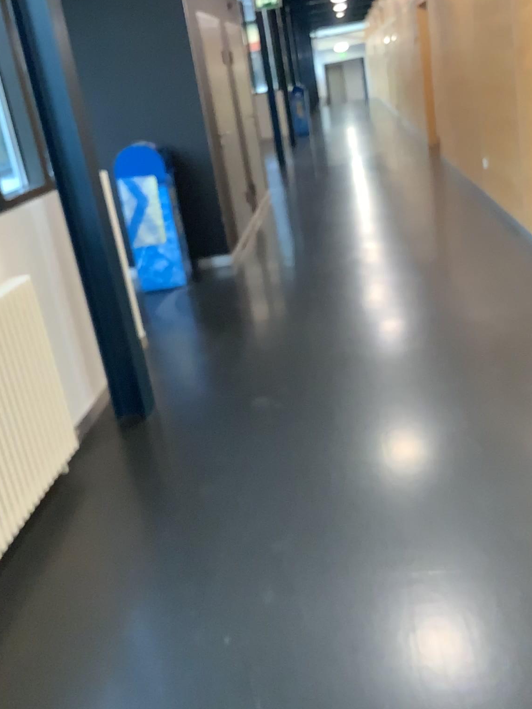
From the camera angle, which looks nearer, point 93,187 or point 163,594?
point 163,594

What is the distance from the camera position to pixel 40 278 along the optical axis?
127 inches

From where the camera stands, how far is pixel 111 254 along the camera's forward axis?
3.38 m

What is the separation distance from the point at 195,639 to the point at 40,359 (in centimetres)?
129

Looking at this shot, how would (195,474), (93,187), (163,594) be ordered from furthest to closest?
(93,187), (195,474), (163,594)

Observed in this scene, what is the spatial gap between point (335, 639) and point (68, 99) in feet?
7.65

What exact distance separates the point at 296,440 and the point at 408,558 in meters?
0.94

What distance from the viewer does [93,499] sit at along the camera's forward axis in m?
2.92

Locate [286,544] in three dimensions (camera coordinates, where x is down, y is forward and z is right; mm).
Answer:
(606, 2434, 65)

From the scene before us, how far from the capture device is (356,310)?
4.56m

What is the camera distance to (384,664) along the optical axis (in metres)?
1.90

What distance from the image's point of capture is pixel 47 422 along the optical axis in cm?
288

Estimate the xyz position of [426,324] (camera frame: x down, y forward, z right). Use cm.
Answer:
(-17, 414, 88)

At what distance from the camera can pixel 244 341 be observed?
14.3ft

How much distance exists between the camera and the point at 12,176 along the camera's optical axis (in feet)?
11.2

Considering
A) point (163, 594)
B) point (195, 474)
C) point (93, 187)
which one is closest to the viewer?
point (163, 594)

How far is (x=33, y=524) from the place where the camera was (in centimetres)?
283

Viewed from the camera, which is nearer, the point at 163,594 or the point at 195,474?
the point at 163,594

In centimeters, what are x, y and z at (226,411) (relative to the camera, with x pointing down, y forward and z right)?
(26, 350, -18)

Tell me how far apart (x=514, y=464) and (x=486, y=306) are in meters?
1.78

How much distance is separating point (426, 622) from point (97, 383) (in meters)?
2.12

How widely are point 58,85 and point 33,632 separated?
2088 mm
